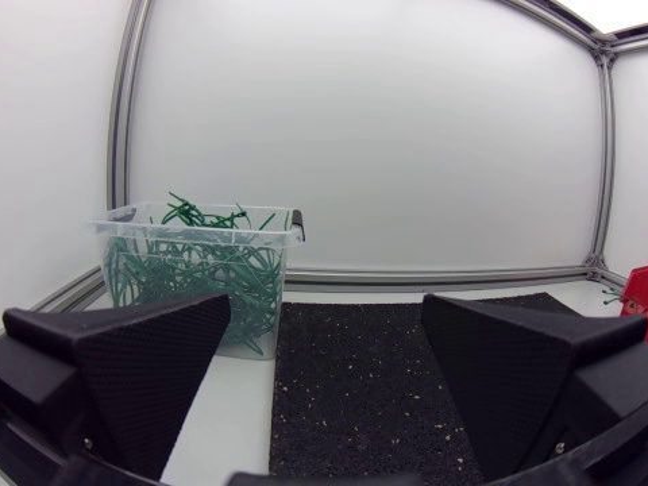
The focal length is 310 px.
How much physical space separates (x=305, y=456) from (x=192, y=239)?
242mm

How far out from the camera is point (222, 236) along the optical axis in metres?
0.308

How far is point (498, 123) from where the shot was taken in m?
0.603

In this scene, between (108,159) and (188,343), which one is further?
(108,159)

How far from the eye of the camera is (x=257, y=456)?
222 mm

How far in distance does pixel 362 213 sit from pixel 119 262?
1.525ft

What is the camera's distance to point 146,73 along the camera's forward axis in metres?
0.504

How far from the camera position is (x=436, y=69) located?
1.835 feet

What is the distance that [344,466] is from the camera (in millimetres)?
208

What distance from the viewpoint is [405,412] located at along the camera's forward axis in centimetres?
27.7

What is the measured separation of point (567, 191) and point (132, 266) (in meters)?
1.013

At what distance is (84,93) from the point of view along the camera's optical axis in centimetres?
37.7

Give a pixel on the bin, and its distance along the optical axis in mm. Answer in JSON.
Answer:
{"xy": [196, 276], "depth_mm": 331}

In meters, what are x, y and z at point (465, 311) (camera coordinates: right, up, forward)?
(0.042, -0.021, 0.084)

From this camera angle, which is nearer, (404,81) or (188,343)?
(188,343)

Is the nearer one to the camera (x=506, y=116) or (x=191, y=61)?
(x=191, y=61)

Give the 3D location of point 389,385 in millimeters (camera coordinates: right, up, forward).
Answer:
(75, -166, 322)

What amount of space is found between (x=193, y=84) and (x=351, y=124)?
1.114 feet
